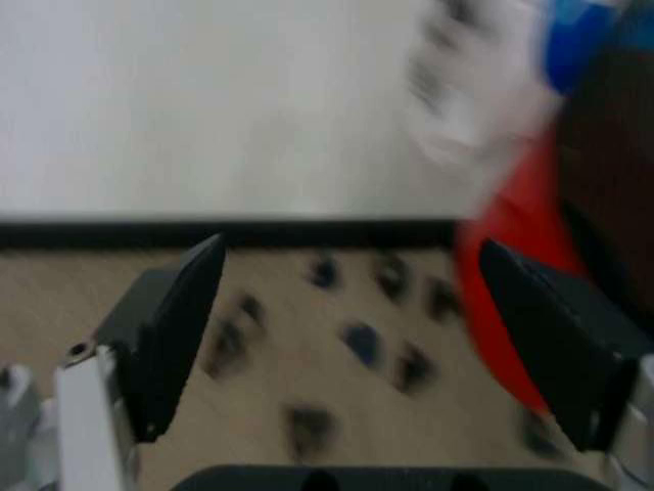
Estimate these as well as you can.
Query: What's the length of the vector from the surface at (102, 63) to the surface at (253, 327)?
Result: ~29.5 centimeters
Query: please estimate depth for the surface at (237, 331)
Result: ~45.1 centimeters
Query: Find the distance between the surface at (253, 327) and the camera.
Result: ~45.7 centimeters
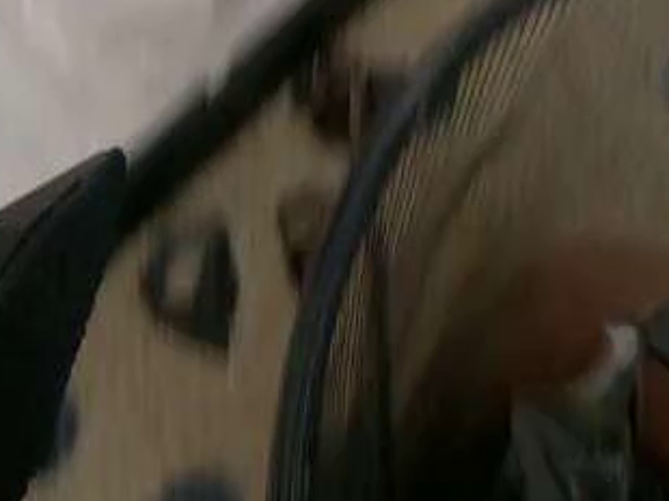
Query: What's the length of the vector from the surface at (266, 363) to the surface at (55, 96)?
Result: ~16.2 centimeters
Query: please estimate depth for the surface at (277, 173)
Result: ~46.1 centimeters
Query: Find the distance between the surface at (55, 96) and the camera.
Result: ~34.8 centimeters
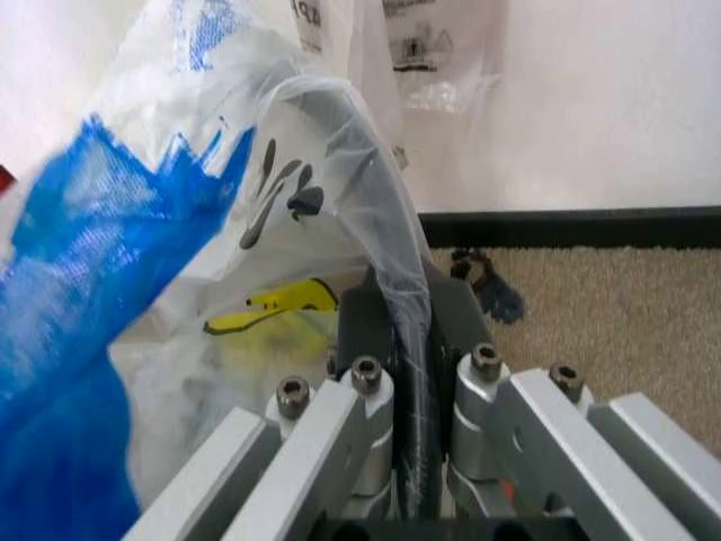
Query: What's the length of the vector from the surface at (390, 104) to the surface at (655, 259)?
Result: ~37.9 centimeters
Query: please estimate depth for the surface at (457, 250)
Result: ~53.1 centimeters
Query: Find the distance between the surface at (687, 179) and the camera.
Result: ~39.3 centimeters
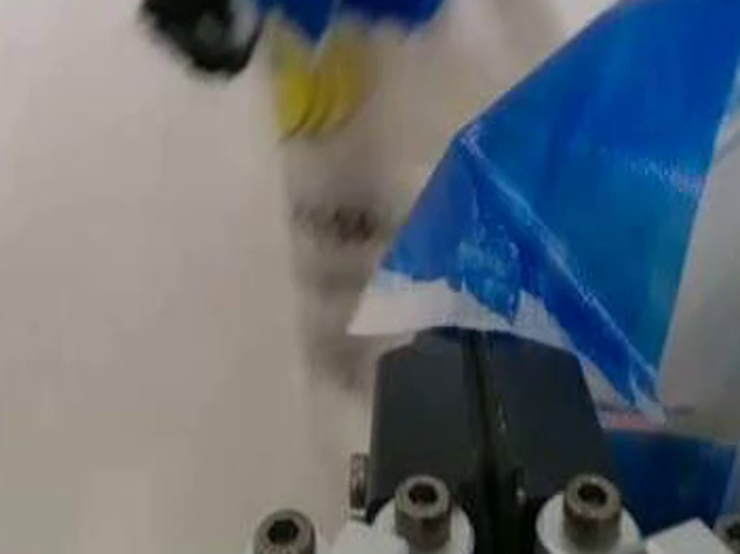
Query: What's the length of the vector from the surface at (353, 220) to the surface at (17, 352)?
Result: ~17.3 centimeters
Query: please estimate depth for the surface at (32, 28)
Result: ~30.4 centimeters
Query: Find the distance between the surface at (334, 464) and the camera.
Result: ~45.7 centimeters
